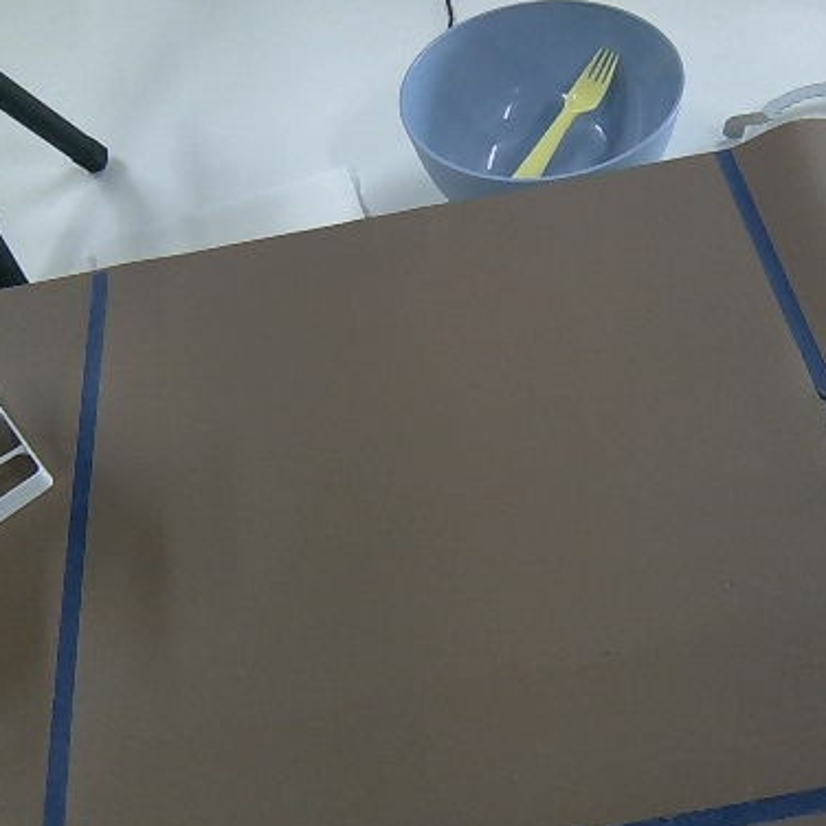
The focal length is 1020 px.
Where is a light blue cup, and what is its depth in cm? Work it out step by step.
Position in the image: (480, 95)
Edges: (402, 119), (682, 63)
Span in the image = √((682 − 402)² + (119 − 63)²) = 286 px
Real span ≈ 19.6 cm
Distance from the camera = focal length × real span ÷ span in the image = 1020 × 19.6 ÷ 286 = 69.9 cm
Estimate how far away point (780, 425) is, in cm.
52.4
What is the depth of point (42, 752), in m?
0.48
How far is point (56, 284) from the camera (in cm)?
64.0
